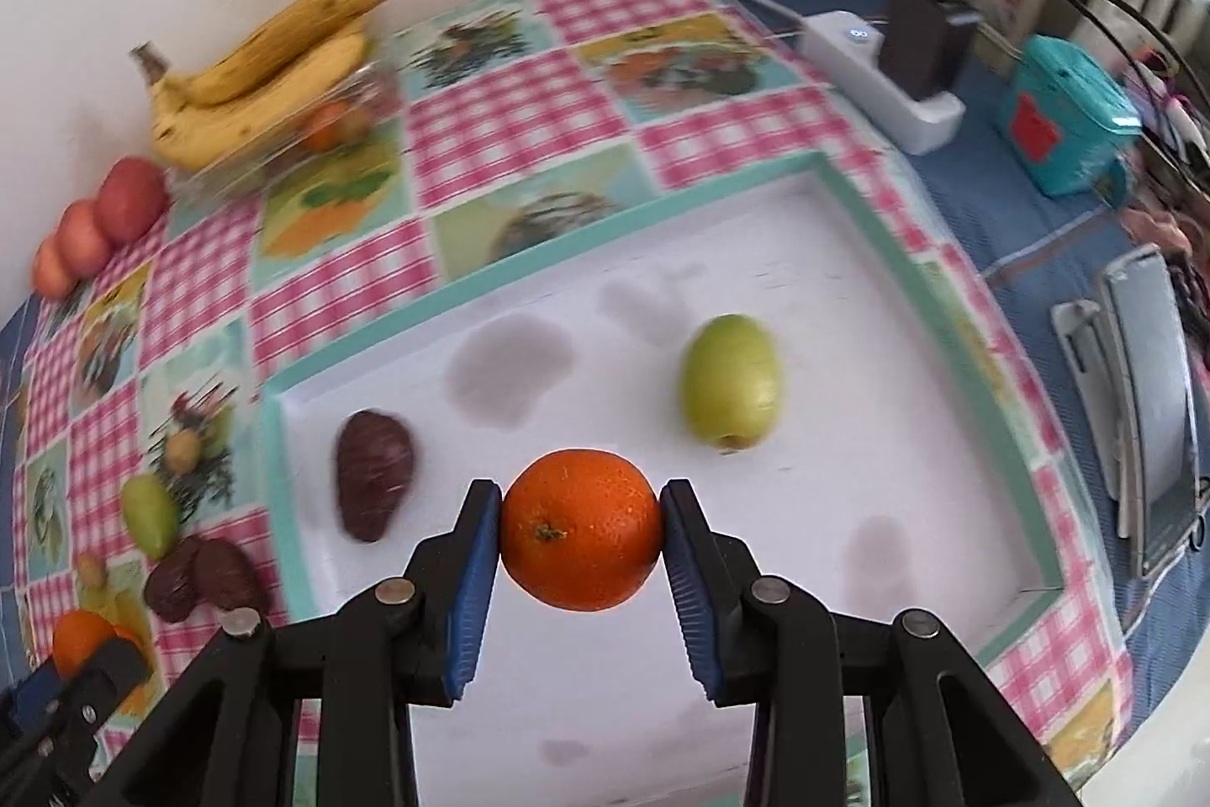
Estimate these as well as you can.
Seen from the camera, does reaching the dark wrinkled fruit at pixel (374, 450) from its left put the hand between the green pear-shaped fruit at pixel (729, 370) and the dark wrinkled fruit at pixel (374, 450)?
no

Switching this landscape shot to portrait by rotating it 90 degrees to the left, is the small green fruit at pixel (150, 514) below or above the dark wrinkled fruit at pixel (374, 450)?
below

